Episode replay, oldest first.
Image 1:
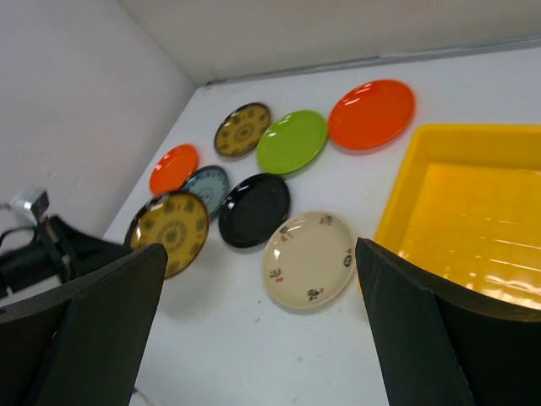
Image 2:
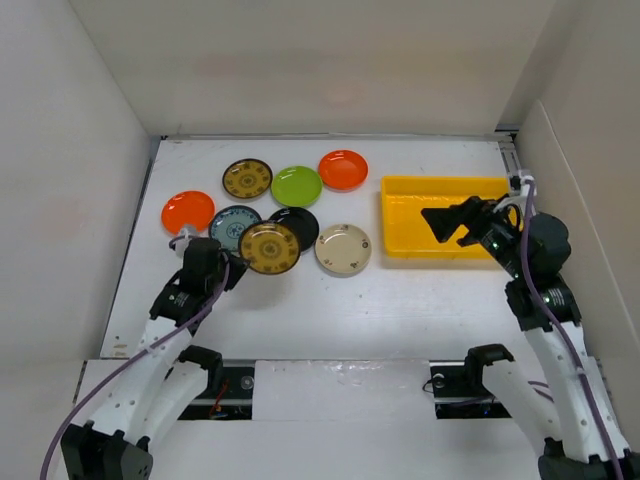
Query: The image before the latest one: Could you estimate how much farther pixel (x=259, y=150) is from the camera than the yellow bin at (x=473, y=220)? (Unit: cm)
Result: Roughly 25.9 centimeters farther from the camera.
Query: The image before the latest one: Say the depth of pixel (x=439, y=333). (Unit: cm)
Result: 7.6 centimeters.
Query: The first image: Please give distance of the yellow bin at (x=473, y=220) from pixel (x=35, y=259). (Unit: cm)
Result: About 56.0 centimeters apart.
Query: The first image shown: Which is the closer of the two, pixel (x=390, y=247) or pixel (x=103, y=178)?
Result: Pixel (x=390, y=247), it seems.
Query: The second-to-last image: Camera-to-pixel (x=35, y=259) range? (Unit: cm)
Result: Approximately 43.2 centimeters.
